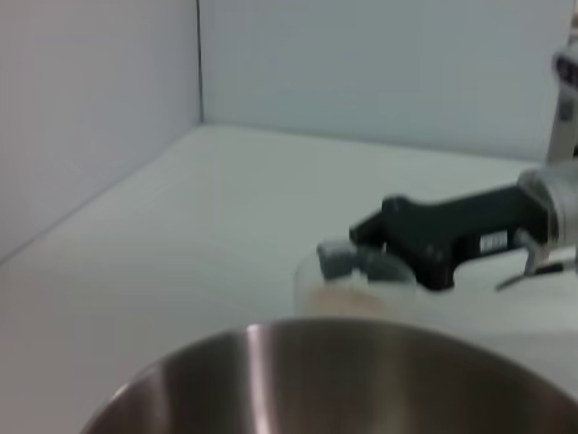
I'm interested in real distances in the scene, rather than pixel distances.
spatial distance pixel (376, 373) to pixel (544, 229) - 16.0 cm
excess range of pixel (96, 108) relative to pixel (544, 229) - 22.2 cm
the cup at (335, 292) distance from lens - 46.2 cm
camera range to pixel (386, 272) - 46.4 cm
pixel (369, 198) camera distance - 73.9 cm
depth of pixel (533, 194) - 49.0 cm
